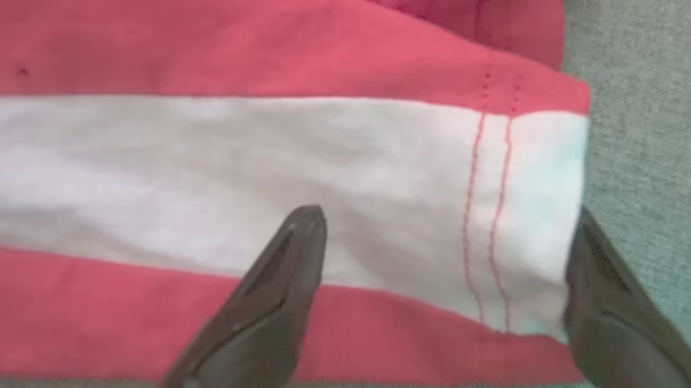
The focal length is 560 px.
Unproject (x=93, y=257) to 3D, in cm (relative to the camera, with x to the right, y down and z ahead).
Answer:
(-4.8, 1.2, 11.5)

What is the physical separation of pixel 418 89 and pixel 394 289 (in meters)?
0.037

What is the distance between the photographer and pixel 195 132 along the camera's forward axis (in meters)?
0.111

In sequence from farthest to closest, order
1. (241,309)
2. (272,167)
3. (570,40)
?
(570,40)
(272,167)
(241,309)

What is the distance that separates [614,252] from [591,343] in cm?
1.5

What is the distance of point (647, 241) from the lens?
0.114 meters

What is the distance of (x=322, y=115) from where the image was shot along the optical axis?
10.0 centimetres

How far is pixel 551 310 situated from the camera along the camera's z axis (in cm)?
8.8

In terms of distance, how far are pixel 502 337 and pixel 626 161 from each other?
5.4cm

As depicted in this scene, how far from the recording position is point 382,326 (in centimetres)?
10.7

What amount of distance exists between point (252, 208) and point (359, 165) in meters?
0.025

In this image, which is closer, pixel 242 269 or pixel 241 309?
pixel 241 309

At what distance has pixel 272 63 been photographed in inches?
4.13

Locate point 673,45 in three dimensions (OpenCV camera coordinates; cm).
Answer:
(8.3, -3.8, 13.0)

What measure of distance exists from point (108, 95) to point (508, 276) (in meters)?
0.082

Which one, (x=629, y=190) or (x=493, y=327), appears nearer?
(x=493, y=327)

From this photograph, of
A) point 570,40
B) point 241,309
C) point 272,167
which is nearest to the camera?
point 241,309

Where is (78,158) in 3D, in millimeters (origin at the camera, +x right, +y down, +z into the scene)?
(-51, -7, 116)

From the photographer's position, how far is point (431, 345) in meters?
0.105

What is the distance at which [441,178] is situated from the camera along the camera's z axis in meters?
0.090

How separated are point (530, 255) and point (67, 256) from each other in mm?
87

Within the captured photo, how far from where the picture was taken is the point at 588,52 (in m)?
0.132

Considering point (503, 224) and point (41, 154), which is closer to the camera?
point (503, 224)
